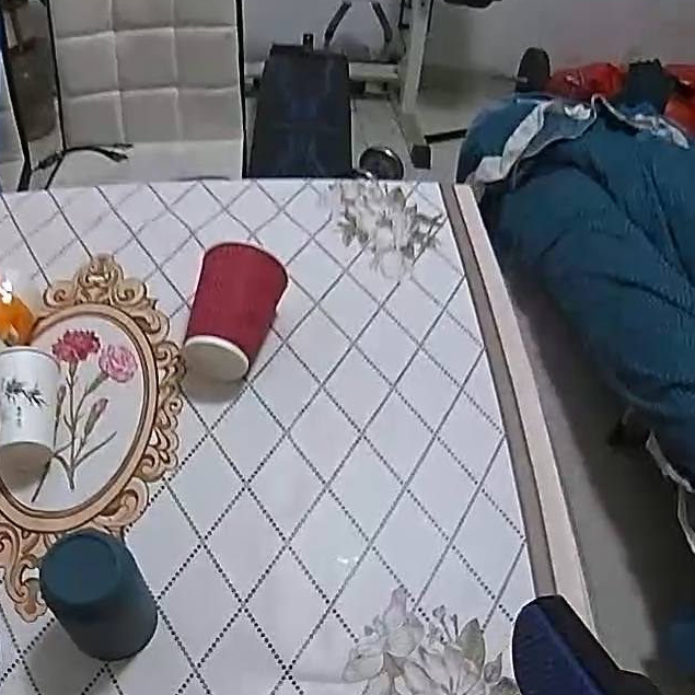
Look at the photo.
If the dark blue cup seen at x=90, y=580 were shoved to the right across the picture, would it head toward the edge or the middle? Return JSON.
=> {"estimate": "the middle"}
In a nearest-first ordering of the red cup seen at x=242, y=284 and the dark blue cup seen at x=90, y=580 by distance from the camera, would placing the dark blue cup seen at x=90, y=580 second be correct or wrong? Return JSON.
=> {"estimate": "wrong"}
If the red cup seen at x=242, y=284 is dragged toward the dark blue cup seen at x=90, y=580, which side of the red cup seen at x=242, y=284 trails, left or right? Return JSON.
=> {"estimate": "right"}
